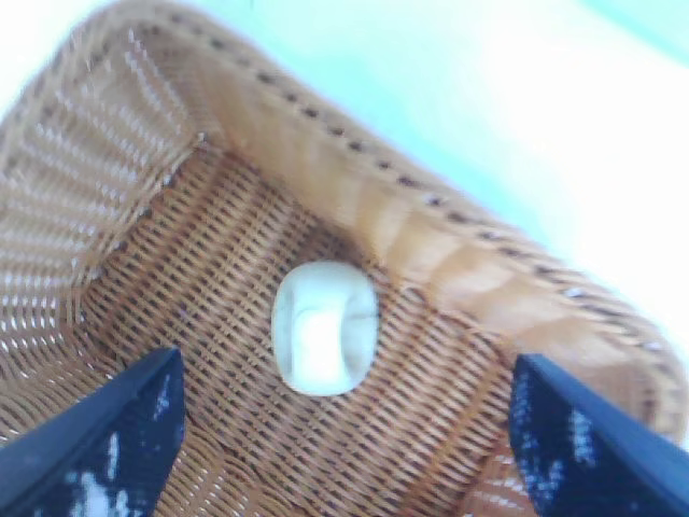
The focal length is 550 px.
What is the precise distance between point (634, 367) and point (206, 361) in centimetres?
18.3

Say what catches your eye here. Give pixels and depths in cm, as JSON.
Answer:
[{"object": "basket floor", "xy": [172, 269], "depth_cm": 27.1}]

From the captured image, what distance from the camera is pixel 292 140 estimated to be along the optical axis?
22.1cm

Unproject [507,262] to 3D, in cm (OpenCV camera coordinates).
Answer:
(5.7, 0.6, 19.7)

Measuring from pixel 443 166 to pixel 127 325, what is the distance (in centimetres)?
17.3

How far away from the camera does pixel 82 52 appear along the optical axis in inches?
8.11

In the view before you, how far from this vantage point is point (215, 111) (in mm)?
246

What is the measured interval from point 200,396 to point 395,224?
0.126 m

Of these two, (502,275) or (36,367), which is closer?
(502,275)

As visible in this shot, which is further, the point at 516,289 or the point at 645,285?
the point at 645,285

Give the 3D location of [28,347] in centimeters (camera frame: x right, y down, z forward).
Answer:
(-14.4, 4.5, 25.1)

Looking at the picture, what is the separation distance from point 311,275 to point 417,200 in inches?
2.92

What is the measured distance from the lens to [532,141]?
0.906 feet

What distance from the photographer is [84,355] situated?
0.875 feet

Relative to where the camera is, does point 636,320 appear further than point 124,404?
Yes

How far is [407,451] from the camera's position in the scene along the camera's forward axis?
257mm

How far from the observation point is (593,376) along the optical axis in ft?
0.723

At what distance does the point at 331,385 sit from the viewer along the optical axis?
23.7cm
